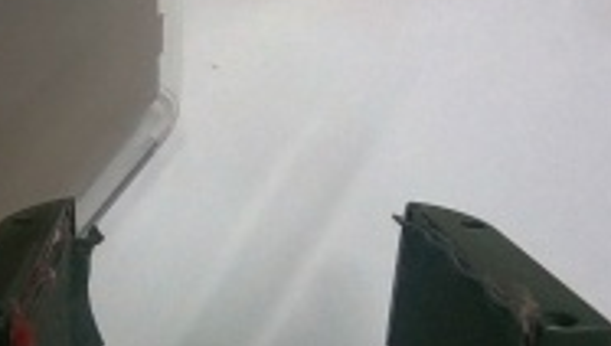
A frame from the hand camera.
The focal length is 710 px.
How far does point (557, 204) sit from point (249, 93)?
[A] 14.2 cm [B] 7.0 cm [C] 3.5 cm
B
Find the depth of point (576, 148).
[A] 17.1 cm [B] 82.5 cm [C] 181.3 cm [D] 37.6 cm
A
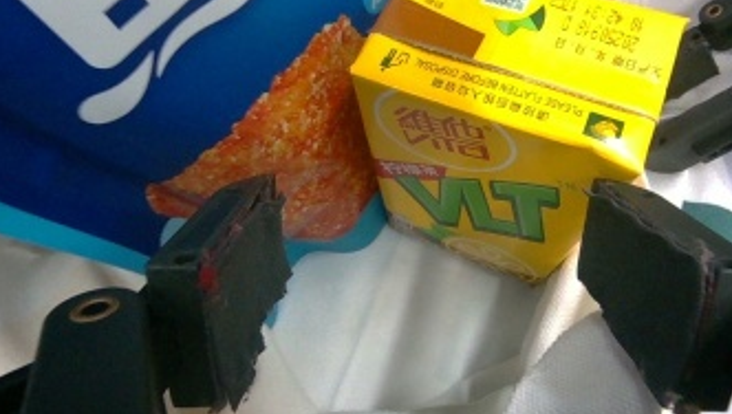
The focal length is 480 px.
How far does point (437, 133) sit from point (719, 263)?
[A] 6.2 cm [B] 9.6 cm
A
Find the depth of point (400, 89).
[A] 17.7 cm [B] 10.2 cm
B
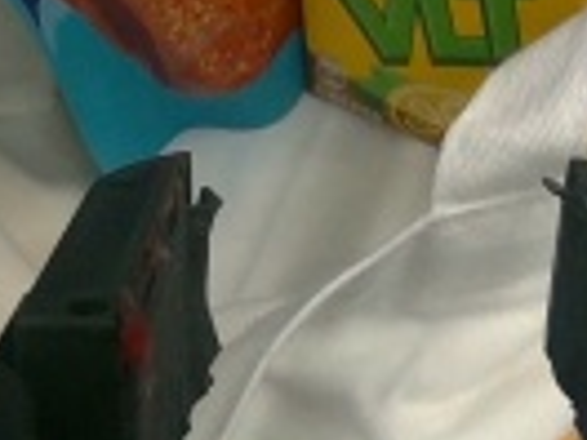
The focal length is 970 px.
How far does point (451, 162) sit from point (20, 340)?
[A] 9.8 cm [B] 19.9 cm
A
Find the depth of point (20, 340).
[A] 4.3 cm [B] 7.6 cm
B
